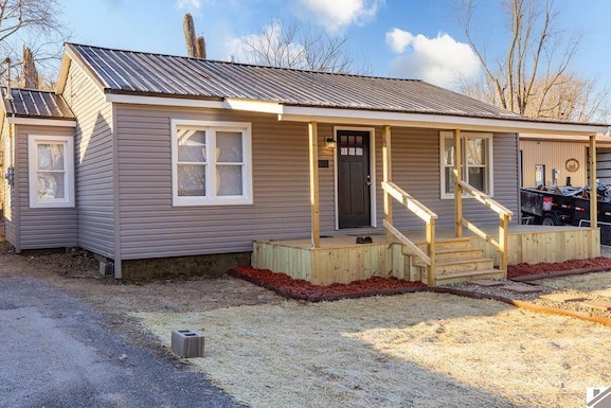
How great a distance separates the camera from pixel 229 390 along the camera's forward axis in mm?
4094

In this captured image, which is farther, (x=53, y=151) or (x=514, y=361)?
(x=53, y=151)

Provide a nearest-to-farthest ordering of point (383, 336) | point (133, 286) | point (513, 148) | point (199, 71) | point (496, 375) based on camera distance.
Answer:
1. point (496, 375)
2. point (383, 336)
3. point (133, 286)
4. point (199, 71)
5. point (513, 148)

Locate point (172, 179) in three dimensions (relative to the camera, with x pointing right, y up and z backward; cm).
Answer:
(-221, 40, -912)

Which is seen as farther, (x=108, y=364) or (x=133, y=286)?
(x=133, y=286)

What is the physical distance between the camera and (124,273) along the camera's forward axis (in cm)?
887

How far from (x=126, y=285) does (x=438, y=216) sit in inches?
258

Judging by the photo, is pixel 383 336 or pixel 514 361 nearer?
pixel 514 361

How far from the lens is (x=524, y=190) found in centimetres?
1566

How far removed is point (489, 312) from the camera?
703 centimetres

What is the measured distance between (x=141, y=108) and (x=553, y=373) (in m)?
6.93

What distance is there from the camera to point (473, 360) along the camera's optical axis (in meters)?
4.98

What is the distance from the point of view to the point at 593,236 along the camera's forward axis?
37.5ft

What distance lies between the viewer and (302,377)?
4.46m

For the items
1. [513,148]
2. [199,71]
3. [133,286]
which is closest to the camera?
[133,286]

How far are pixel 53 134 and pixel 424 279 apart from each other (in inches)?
317

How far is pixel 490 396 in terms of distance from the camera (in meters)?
4.08

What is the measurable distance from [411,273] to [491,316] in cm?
203

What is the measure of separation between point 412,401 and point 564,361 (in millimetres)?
1810

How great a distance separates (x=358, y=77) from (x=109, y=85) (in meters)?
6.87

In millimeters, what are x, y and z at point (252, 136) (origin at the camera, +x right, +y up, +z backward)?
(-935, 1195, -9755)

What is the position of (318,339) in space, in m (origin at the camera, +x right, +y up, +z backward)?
(0.13, -1.40, -5.74)

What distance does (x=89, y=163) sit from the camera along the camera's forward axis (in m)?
10.4
